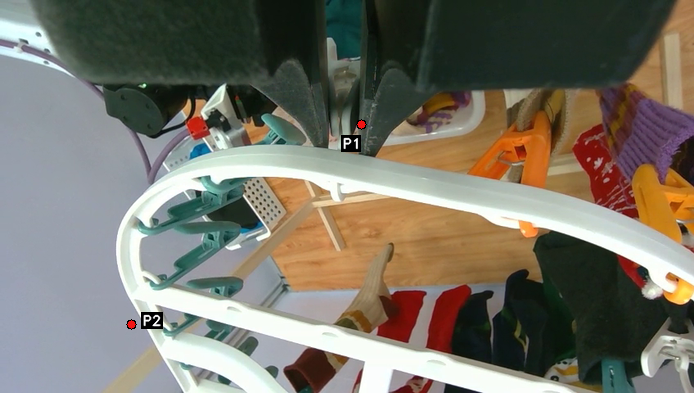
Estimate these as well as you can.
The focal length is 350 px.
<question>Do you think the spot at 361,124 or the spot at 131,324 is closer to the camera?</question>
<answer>the spot at 361,124</answer>
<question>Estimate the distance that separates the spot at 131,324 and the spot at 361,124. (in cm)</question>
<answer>87.2 cm</answer>
